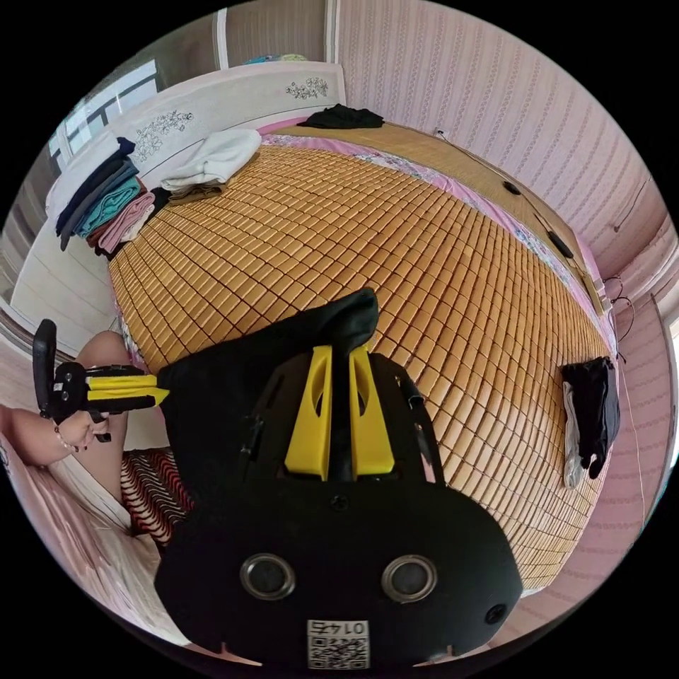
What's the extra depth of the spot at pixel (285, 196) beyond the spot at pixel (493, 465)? ~8.2 in
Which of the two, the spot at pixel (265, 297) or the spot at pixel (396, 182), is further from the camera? the spot at pixel (396, 182)
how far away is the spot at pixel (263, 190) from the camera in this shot ~17.6 in
